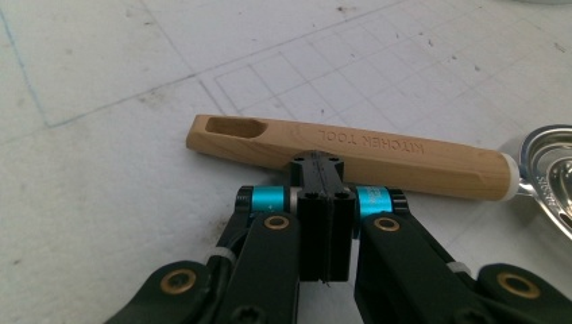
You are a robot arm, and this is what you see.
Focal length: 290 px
Q: How much farther away does the spot at pixel (65,128) sit than the spot at pixel (0,231)?
A: Seen from the camera, the spot at pixel (65,128) lies further off than the spot at pixel (0,231) by about 2.3 cm.
Q: which one closer to camera, the spot at pixel (207,296) or the spot at pixel (151,73)?
A: Depth-wise, of the spot at pixel (207,296) and the spot at pixel (151,73), the nearer is the spot at pixel (207,296).
Q: Please estimate how far the spot at pixel (151,73) lies from the spot at pixel (0,231).
A: The 3D distance between the spot at pixel (151,73) and the spot at pixel (0,231) comes to 8.3 cm.
Q: Give the depth of the spot at pixel (383,220) relative to the camera.
A: The spot at pixel (383,220) appears at a camera distance of 7.1 cm.
Q: What's the spatial distance between the spot at pixel (207,296) and the spot at pixel (95,97)?
A: The spot at pixel (207,296) and the spot at pixel (95,97) are 11.3 cm apart.
